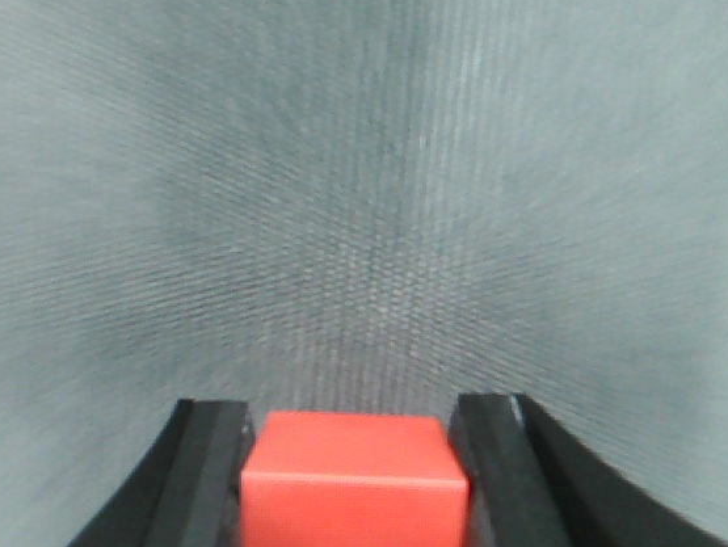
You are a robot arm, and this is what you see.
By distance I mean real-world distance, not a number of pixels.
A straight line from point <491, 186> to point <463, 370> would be 3.8 centimetres long.
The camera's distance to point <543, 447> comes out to 9.2 centimetres.
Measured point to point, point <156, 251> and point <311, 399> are 4.4 centimetres apart.
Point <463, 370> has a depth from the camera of 13.5 centimetres.
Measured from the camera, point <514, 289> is 13.4 centimetres away.
